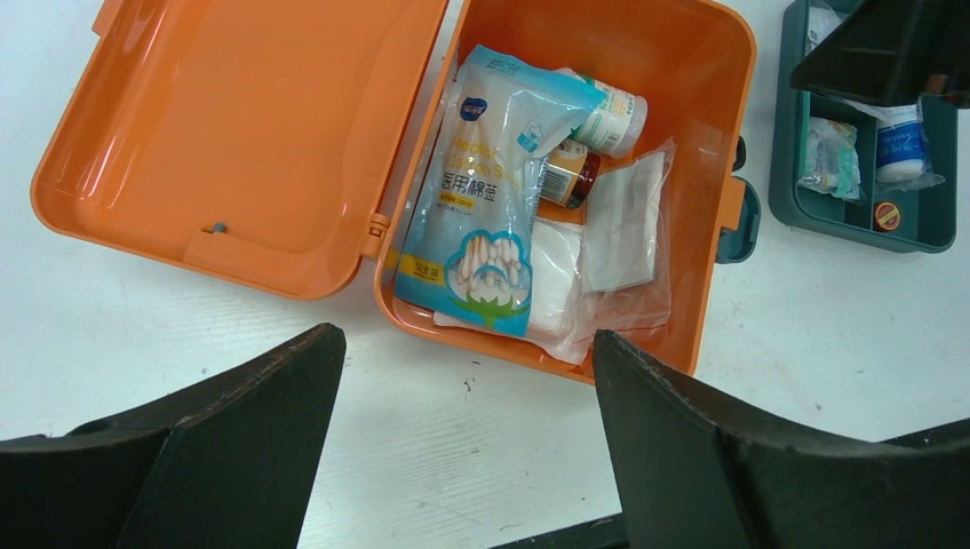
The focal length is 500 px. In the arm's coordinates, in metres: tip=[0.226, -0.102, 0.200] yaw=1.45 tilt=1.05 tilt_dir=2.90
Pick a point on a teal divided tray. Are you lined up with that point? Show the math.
Teal divided tray: pixel (810, 211)
Going straight down, the gripper lands at: (419, 349)
Gap right in the image ≈ 0.316 m
Gap up in the image ≈ 0.117 m
Image right, in the arm's axes = (cos(yaw), sin(yaw)) = (cos(1.45), sin(1.45)) = (0.121, 0.993)
Image up, in the arm's axes = (-sin(yaw), cos(yaw)) = (-0.993, 0.121)
Move = gap right × image right + gap up × image up = 0.316 × (0.121, 0.993) + 0.117 × (-0.993, 0.121) = (-0.078, 0.328) m
New position = tip + move = (0.226, -0.102) + (-0.078, 0.328) = (0.148, 0.226) m
Distance to move = √((-0.078)² + 0.328²) = 0.337 m
Lined up (within 0.02 m)? 0.337 ≥ 0.02, so no
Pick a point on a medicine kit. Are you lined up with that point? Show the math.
Medicine kit: pixel (233, 166)
Going straight down, the gripper lands at: (419, 349)
Gap right in the image ≈ -0.101 m
Gap up in the image ≈ 0.086 m
Image right, in the arm's axes = (cos(yaw), sin(yaw)) = (cos(1.45), sin(1.45)) = (0.121, 0.993)
Image up, in the arm's axes = (-sin(yaw), cos(yaw)) = (-0.993, 0.121)
Move = gap right × image right + gap up × image up = -0.101 × (0.121, 0.993) + 0.086 × (-0.993, 0.121) = (-0.098, -0.090) m
New position = tip + move = (0.226, -0.102) + (-0.098, -0.090) = (0.128, -0.192) m
Distance to move = √((-0.098)² + (-0.090)²) = 0.133 m
Lined up (within 0.02 m)? 0.133 ≥ 0.02, so no
